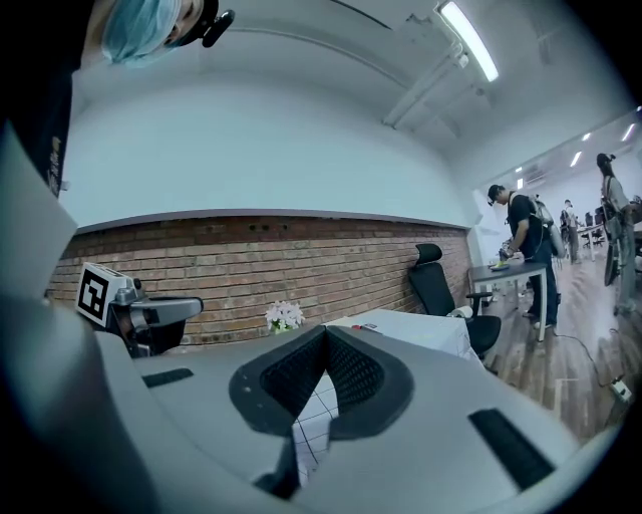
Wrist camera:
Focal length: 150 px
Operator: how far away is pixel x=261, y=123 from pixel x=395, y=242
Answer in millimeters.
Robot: Around 1422 millimeters.
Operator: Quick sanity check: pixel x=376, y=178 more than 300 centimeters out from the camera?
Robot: no
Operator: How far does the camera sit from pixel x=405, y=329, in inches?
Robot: About 23.8 inches.
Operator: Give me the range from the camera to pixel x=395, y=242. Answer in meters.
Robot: Around 1.274 meters.
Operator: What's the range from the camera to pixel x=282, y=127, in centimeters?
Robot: It's about 88.9 centimeters away.
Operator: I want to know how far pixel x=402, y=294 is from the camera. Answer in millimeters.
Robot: The depth is 1188 millimeters.
